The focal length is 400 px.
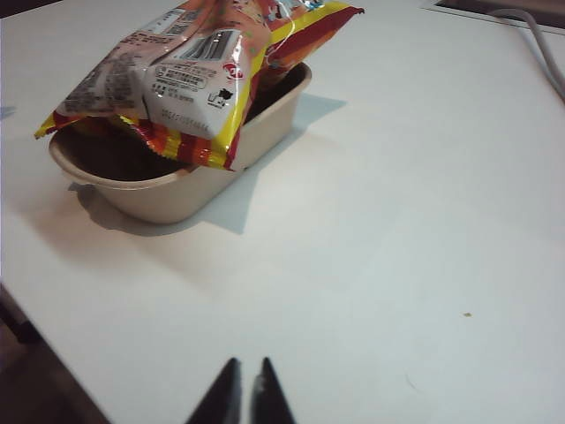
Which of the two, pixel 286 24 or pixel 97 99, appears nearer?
pixel 97 99

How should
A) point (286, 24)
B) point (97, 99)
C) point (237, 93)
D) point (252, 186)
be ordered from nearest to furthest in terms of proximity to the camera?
point (237, 93) < point (97, 99) < point (286, 24) < point (252, 186)

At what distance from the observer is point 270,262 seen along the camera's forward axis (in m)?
0.235

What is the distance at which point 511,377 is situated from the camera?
180mm

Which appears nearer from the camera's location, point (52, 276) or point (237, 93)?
point (237, 93)

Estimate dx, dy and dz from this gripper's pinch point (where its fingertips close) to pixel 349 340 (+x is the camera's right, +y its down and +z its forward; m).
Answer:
(0.039, 0.026, 0.101)

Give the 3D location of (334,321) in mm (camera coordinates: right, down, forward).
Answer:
(24, 57, 205)

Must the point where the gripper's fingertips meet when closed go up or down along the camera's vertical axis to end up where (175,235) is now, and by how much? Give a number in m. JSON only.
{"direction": "up", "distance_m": 0.021}

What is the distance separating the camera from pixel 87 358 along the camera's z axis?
0.198 m

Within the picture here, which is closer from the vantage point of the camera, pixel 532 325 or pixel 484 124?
pixel 532 325

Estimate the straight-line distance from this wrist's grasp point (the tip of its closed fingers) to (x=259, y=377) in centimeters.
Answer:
9.9

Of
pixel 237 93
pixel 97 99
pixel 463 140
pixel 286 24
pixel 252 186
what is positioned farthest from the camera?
pixel 463 140

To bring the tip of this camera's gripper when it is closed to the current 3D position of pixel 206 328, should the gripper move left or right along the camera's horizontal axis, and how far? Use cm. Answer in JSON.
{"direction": "left", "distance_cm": 3.3}

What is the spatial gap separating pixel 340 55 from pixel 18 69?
0.367 m

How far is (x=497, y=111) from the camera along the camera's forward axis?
1.111ft

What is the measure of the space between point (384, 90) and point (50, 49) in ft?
1.350

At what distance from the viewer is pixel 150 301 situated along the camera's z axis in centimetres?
22.0

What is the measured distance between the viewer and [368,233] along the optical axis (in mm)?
247

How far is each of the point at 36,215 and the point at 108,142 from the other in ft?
0.234

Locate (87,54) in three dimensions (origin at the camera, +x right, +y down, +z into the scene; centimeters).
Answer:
(-23.8, -18.6, 48.0)

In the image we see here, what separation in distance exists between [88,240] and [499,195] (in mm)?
267

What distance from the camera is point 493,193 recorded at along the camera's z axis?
26.7cm

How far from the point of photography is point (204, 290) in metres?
0.224

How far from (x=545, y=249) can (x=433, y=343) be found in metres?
0.095

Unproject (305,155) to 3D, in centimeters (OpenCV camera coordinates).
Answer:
(1.4, -4.3, 31.0)

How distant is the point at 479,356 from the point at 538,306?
45 millimetres

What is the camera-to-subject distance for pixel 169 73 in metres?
0.215
